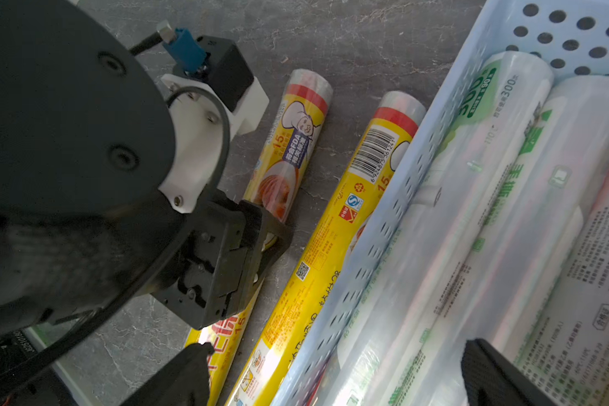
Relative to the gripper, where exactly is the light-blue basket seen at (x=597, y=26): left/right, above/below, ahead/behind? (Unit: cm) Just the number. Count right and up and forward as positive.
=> 14.9, 10.3, 12.3
